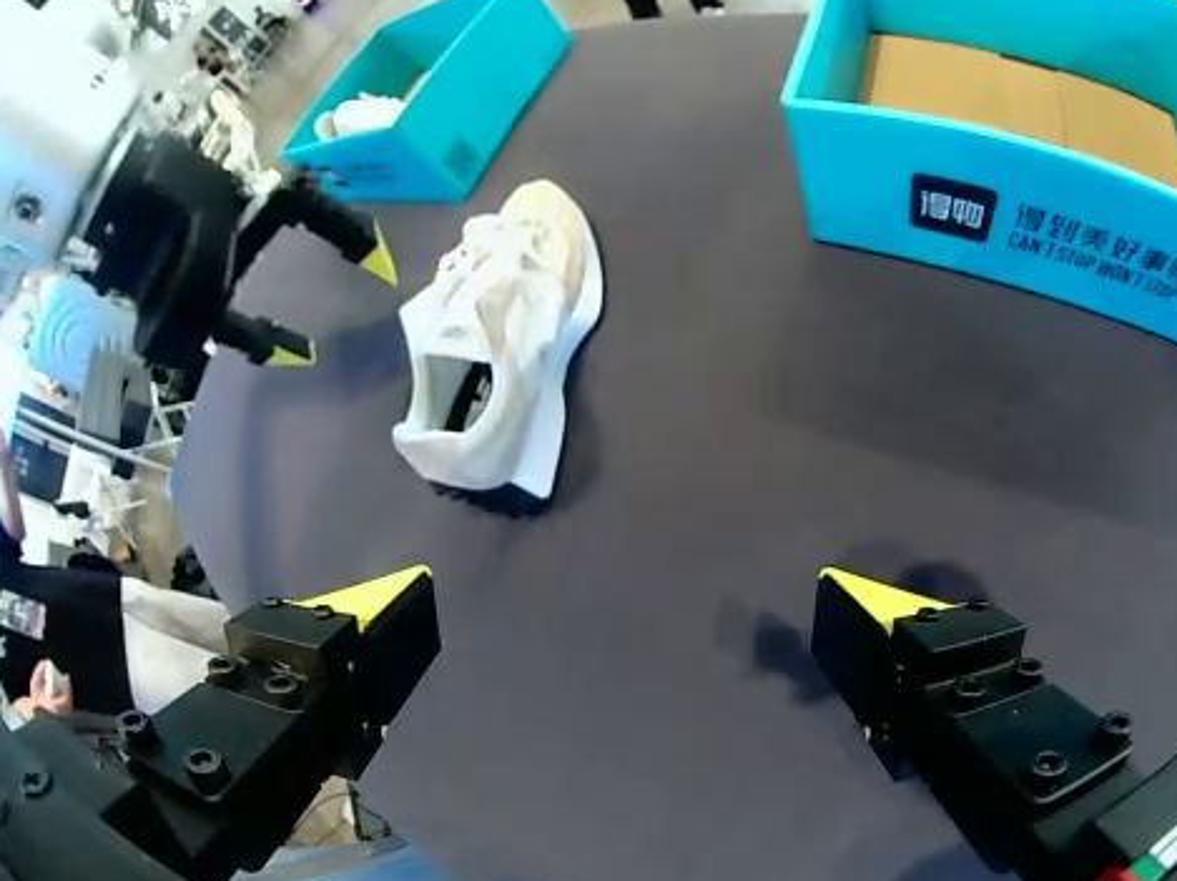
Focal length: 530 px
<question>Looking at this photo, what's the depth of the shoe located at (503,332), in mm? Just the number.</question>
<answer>360</answer>
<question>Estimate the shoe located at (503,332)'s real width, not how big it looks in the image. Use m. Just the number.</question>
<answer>0.142</answer>
